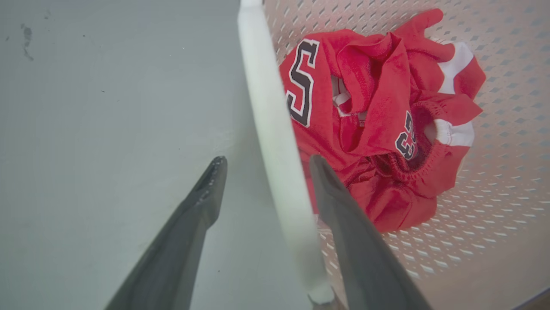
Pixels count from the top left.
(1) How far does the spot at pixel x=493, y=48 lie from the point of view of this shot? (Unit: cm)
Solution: 21.6
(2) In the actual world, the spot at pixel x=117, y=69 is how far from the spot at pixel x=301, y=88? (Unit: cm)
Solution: 20.6
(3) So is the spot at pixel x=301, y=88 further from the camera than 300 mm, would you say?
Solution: No.
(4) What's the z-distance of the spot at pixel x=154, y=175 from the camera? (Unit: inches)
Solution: 9.1
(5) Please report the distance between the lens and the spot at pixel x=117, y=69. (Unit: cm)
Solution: 22.8
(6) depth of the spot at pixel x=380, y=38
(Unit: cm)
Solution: 19.1
